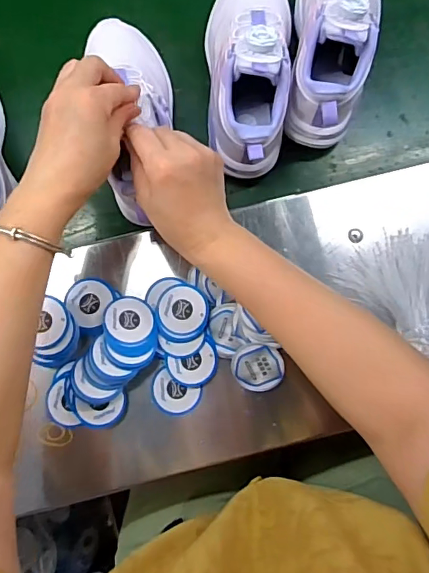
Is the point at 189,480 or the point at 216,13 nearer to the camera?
the point at 216,13

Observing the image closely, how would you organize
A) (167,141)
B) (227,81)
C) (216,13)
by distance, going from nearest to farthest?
(167,141)
(227,81)
(216,13)

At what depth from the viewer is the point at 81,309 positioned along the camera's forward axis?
449 millimetres

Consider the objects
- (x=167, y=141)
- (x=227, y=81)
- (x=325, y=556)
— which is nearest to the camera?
(x=325, y=556)

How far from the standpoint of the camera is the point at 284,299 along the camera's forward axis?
37.4 centimetres

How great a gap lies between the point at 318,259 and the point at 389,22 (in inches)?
11.57

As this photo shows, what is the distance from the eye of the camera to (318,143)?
504 mm

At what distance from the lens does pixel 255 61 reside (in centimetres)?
41.8

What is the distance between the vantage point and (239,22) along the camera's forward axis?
1.507 feet

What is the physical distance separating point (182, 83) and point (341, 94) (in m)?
0.19

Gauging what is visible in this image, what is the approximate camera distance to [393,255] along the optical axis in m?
0.48

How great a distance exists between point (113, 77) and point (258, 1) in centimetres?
18.8

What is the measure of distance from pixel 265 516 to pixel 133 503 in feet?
0.90

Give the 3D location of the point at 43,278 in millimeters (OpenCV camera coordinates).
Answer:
(-125, -6, 346)

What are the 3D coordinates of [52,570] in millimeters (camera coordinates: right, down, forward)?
(-254, 445, 760)

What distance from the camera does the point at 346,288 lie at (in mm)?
479

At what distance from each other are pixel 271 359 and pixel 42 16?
56.7 cm

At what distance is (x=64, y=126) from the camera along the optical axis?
33.9 centimetres

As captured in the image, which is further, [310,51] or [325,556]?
[310,51]

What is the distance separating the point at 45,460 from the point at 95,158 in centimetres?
37.7

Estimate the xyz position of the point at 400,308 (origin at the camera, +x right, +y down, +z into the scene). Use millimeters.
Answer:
(181, 21, 471)

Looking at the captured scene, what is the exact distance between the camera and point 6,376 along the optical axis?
324 millimetres

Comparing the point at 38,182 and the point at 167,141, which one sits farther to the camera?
the point at 167,141
